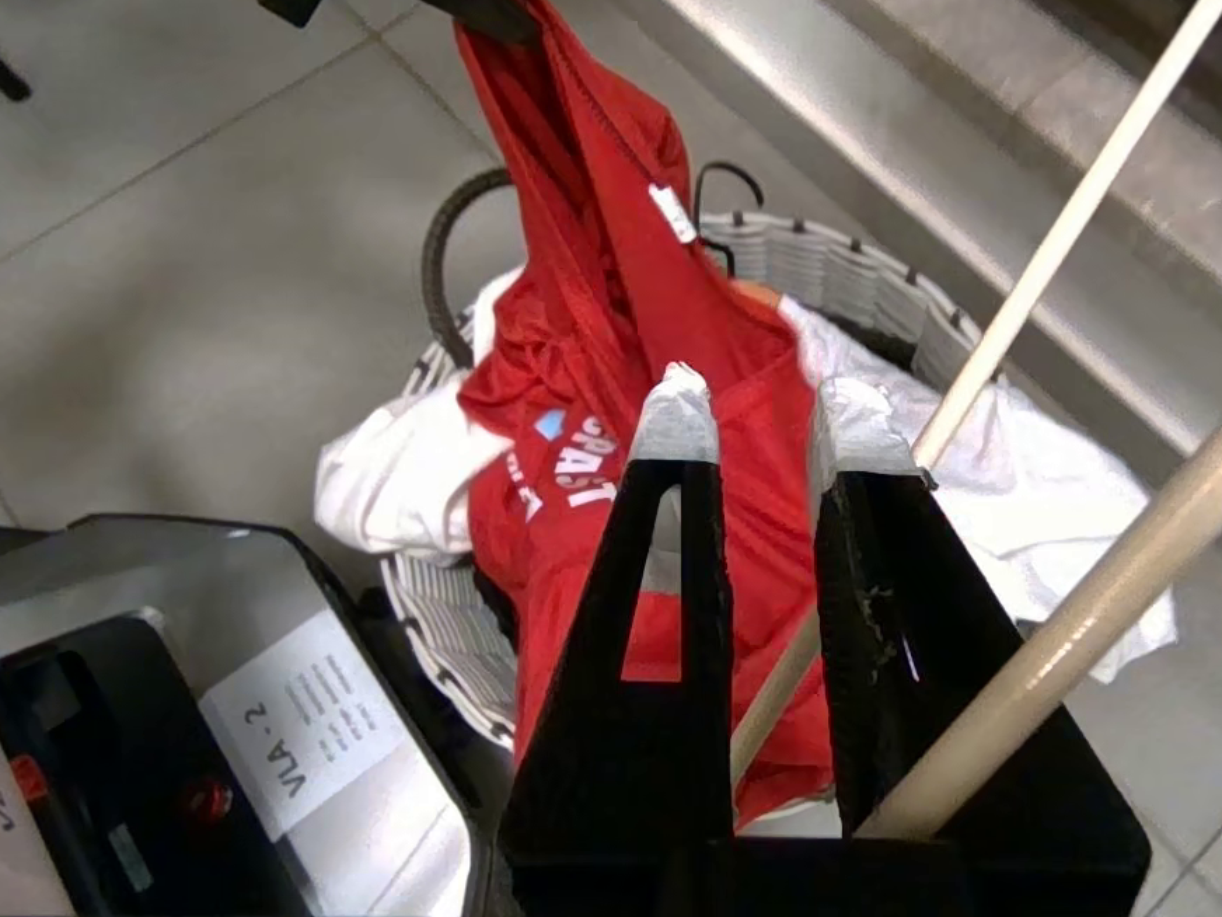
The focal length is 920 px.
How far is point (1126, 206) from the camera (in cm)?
65.0
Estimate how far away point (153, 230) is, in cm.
97.3
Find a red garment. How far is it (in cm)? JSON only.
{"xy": [599, 125], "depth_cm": 36.0}
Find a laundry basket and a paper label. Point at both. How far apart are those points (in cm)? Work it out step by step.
Laundry basket: at (791, 255), depth ~ 59.2 cm
Paper label: at (299, 714), depth ~ 55.6 cm
Offset across the image ~ 41.6 cm
Depth offset = 59.2 - 55.6 = 3.6 cm
Distance = sqrt(offset across the image**2 + depth offset**2) = sqrt(41.6**2 + 3.6**2) = 41.8 cm
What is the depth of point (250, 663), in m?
0.57
